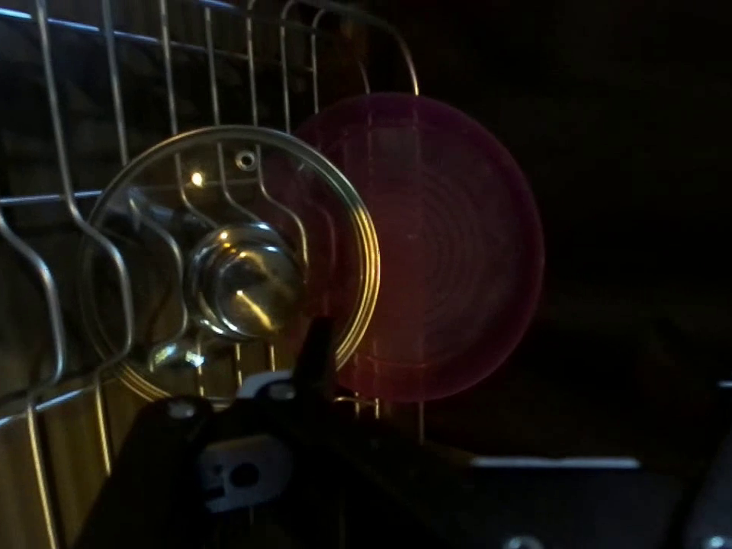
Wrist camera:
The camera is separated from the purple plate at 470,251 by 325 mm.
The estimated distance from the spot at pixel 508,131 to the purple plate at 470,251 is 115 mm.
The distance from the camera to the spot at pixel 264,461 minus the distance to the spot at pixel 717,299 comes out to -222 mm.
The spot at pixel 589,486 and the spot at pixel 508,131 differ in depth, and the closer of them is the spot at pixel 589,486.
